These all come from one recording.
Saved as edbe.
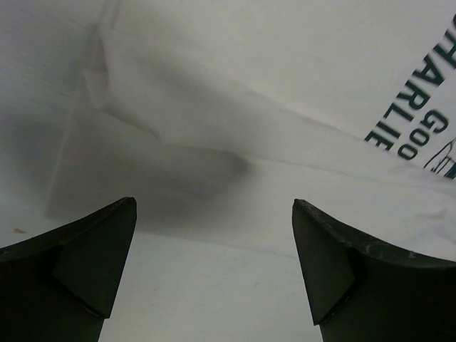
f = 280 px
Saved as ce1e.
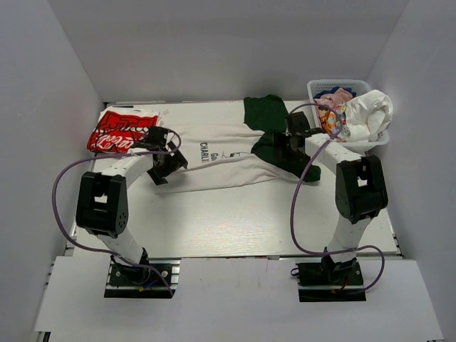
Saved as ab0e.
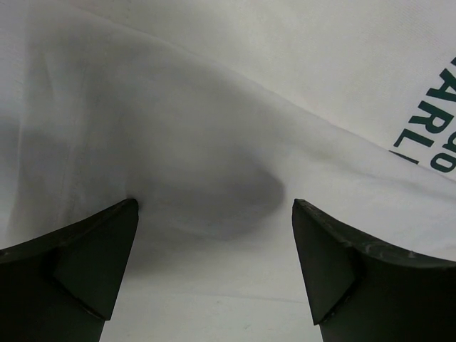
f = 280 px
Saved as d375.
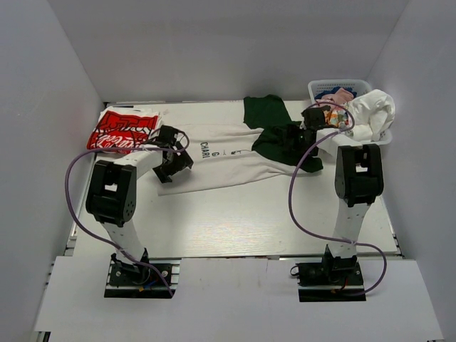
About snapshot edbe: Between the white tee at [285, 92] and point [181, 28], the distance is seventy-two millimetres.
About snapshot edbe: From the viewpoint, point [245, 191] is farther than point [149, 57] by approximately sixty-three millimetres.
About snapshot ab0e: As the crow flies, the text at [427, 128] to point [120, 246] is one hundred eighty-two millimetres.
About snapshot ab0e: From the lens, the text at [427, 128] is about one hundred sixty-four millimetres away.
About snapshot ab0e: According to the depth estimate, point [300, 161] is one hundred fifty-seven millimetres from the camera.
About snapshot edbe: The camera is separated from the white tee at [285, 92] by one hundred seventy-three millimetres.
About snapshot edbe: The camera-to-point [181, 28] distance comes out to one hundred thirty-nine millimetres.
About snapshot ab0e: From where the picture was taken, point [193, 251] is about one hundred seventy-five millimetres away.
